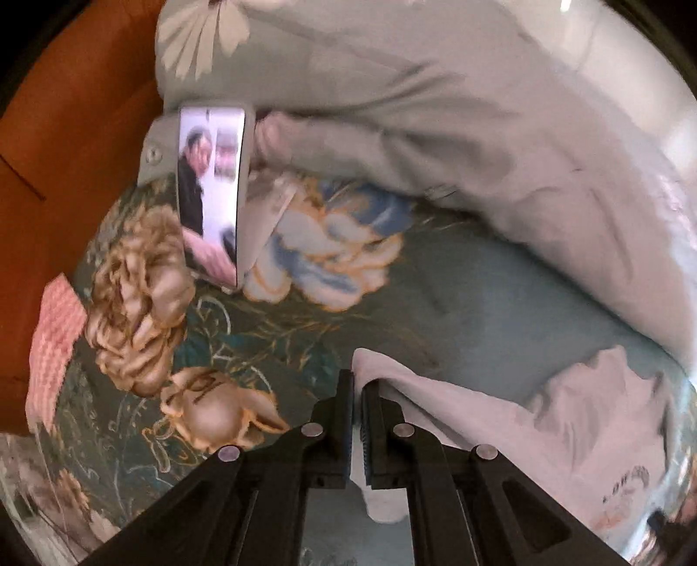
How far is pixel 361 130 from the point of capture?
225mm

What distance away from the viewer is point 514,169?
0.620ft

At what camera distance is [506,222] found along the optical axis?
0.204 meters

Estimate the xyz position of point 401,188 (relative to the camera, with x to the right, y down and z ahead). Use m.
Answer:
(0.051, -0.105, 0.241)

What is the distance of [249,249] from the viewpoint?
0.246 metres

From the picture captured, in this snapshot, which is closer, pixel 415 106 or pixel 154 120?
pixel 415 106

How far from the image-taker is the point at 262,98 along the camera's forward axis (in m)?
0.229

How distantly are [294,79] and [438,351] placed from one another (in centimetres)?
30.1

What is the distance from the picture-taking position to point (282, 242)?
0.822 ft

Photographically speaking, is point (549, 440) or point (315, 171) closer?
point (549, 440)

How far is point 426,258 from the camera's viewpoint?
24.4cm

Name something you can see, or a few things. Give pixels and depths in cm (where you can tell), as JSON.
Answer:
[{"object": "pale grey printed T-shirt", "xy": [566, 427]}, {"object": "teal floral bedspread", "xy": [270, 340], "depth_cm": 22.3}, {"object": "daisy-print quilt", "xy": [436, 109], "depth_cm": 19.2}]

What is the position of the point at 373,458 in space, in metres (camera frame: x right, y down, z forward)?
(0.007, 0.044, 0.063)

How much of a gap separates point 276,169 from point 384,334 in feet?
0.698

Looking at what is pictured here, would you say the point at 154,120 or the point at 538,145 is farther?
the point at 154,120

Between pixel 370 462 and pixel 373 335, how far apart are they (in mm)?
161

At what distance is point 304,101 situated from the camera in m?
0.220

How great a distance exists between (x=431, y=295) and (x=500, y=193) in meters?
0.114
